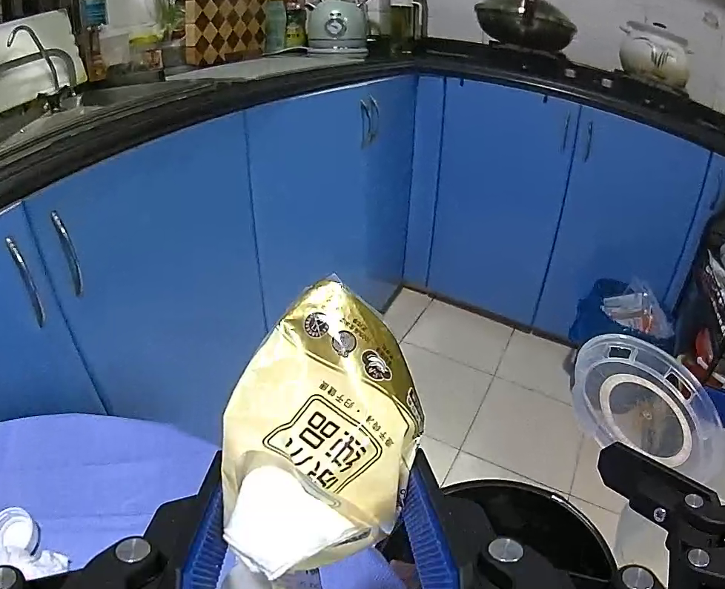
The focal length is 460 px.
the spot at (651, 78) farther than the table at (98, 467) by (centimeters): 75
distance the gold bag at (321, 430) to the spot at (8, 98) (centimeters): 94
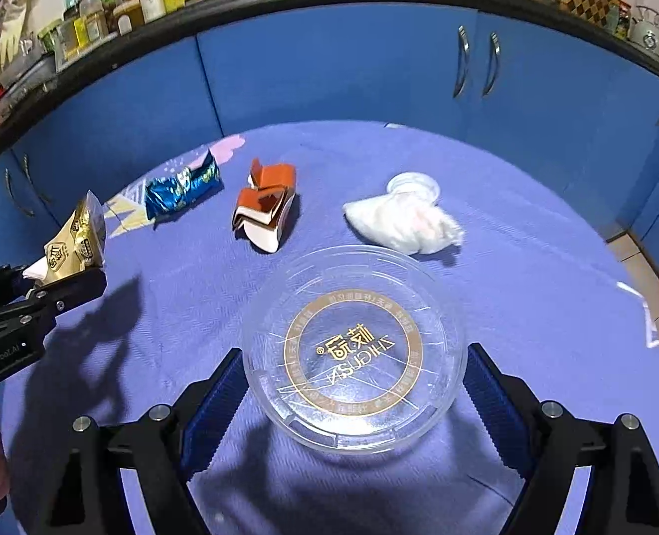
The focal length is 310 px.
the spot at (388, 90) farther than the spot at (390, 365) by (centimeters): 25
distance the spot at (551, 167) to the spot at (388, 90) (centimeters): 44
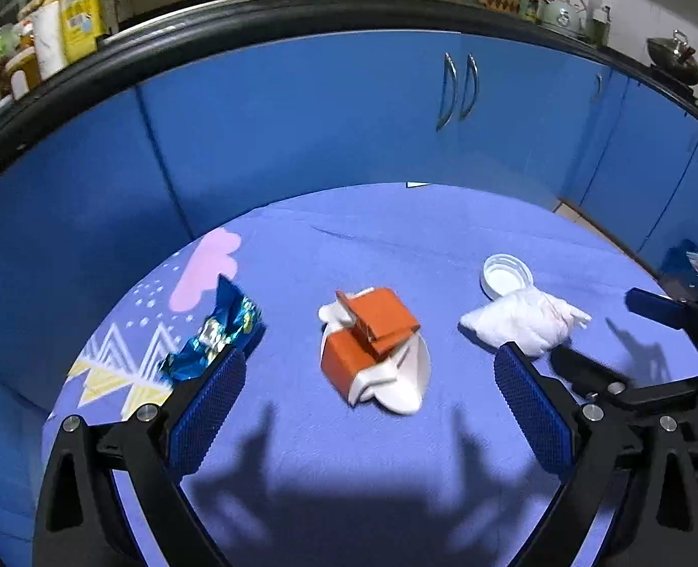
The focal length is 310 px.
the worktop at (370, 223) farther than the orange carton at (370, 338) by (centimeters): 10
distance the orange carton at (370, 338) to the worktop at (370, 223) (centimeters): 12
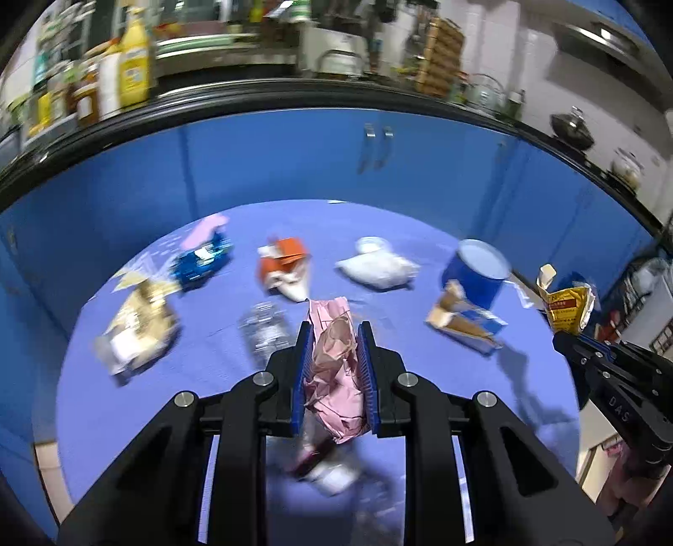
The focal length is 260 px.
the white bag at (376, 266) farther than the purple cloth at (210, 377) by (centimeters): 9
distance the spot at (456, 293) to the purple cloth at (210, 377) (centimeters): 24
